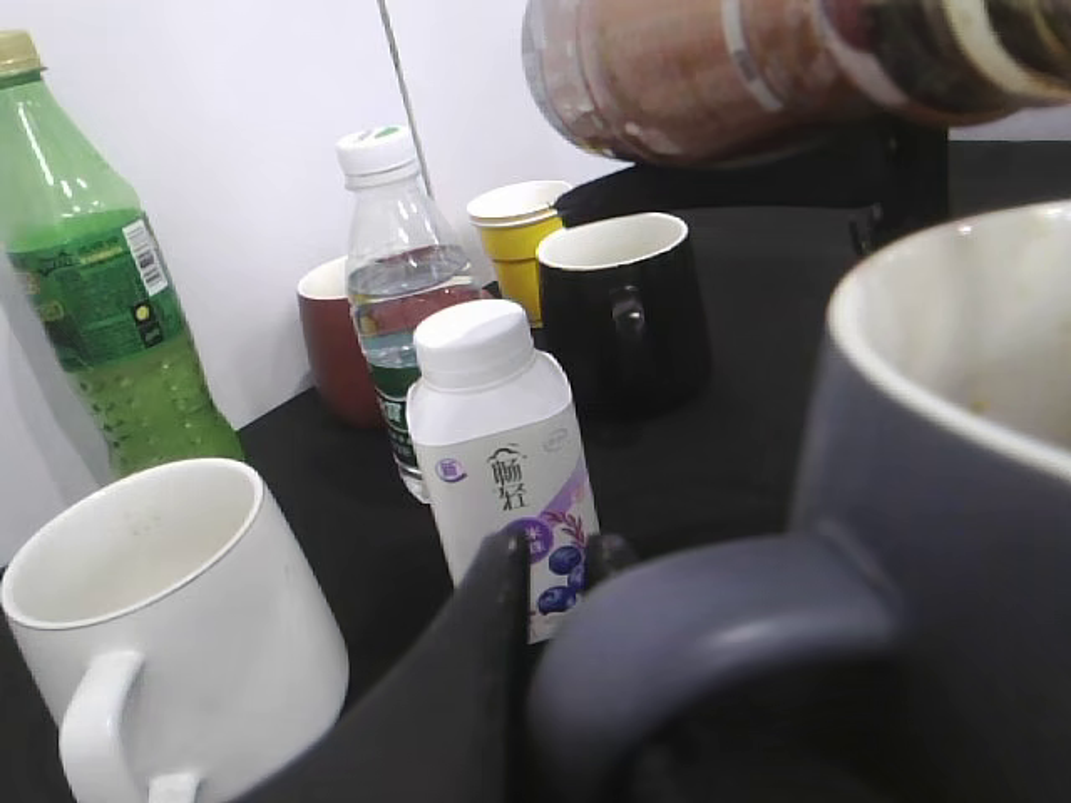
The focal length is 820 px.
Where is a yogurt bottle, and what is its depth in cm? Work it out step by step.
Position in the image: (502, 467)
Edges: (427, 493), (582, 450)
Apparent span = √((582 − 427)² + (493 − 450)²) = 161 px
Physical span ≈ 5.3 cm
Depth = focal length × physical span / apparent span = 820 × 5.3 / 161 = 27.0 cm
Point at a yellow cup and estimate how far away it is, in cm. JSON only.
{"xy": [519, 228], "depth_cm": 50.5}
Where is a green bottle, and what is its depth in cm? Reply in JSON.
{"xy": [101, 286], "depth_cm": 35.4}
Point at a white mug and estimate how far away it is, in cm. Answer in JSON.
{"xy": [153, 619], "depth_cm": 22.0}
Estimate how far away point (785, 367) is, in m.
0.421
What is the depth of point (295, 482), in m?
0.416
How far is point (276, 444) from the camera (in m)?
0.458
